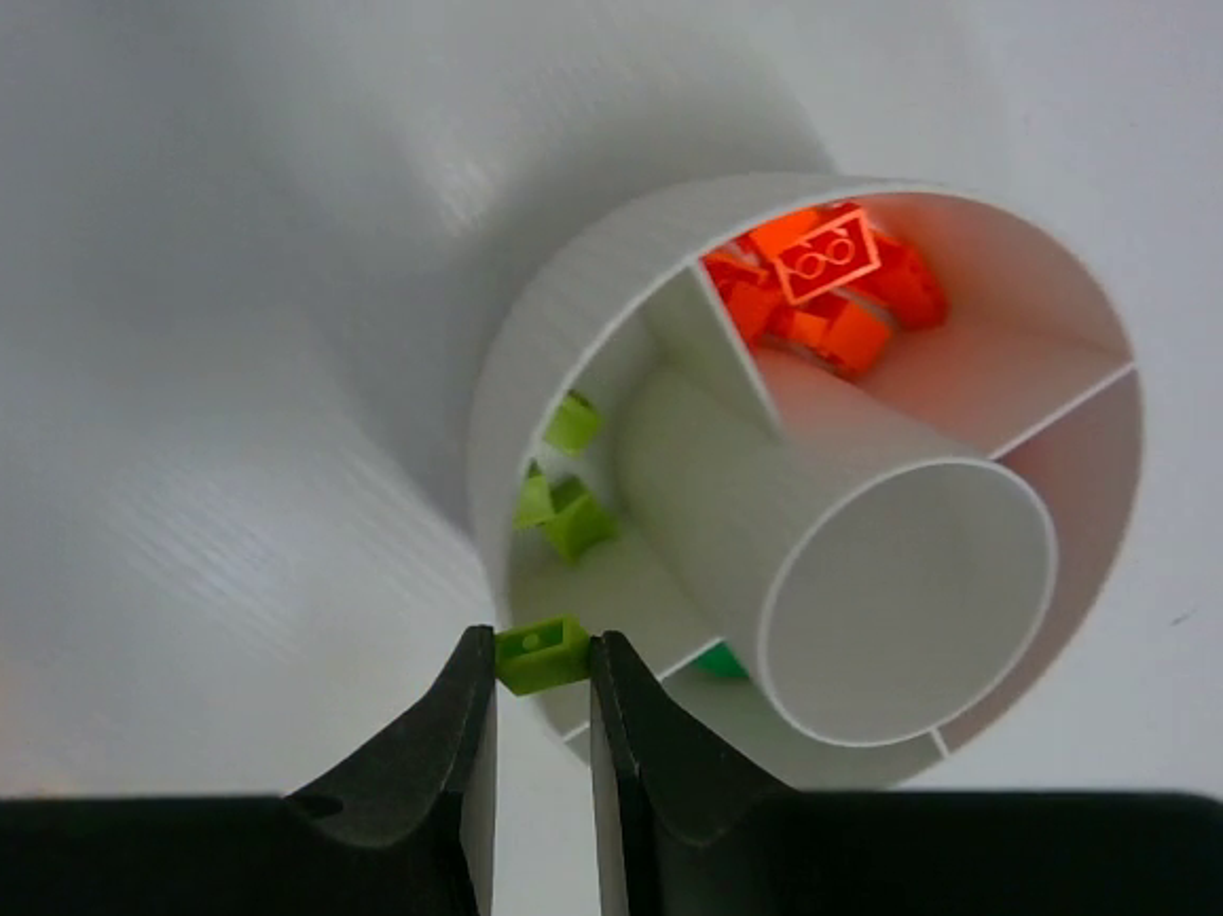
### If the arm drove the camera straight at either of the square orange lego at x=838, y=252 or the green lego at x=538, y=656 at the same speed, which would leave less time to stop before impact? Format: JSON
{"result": "the green lego"}

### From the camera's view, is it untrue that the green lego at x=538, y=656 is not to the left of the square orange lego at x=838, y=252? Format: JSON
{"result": "yes"}

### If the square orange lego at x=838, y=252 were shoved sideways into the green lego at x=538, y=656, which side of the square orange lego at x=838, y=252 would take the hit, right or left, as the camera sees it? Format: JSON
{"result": "left"}

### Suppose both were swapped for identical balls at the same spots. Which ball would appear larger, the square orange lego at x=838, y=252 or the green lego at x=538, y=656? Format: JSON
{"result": "the green lego"}

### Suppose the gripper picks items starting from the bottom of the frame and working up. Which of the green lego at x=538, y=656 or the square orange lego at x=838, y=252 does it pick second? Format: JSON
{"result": "the square orange lego"}

